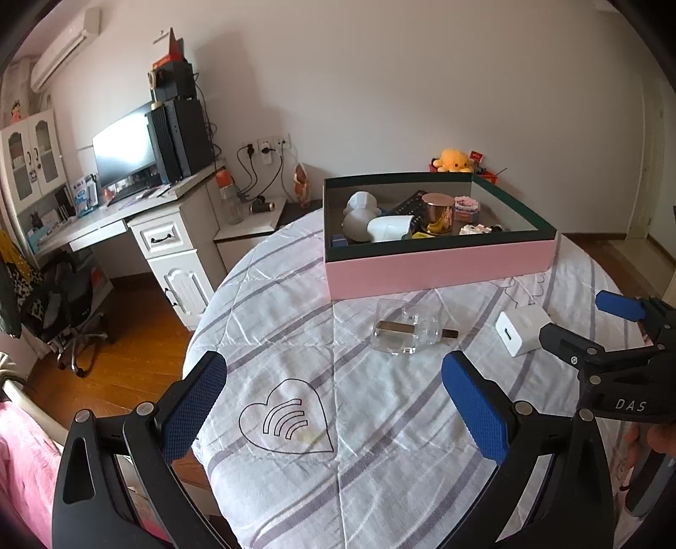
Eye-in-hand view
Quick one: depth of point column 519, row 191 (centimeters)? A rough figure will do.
Point column 519, row 191 lies at roughly 130 cm from the camera.
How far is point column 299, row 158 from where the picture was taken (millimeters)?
The distance from the camera to point column 299, row 158 is 1234 mm.
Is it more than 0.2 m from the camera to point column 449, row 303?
yes
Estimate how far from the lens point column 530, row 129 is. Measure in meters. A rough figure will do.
The distance from the camera to point column 530, row 129 is 1.05 m.
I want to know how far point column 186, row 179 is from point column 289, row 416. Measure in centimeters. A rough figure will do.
Measured point to point, point column 186, row 179 and point column 289, row 416 are 106 cm apart.
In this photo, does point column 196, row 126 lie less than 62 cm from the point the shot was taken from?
no
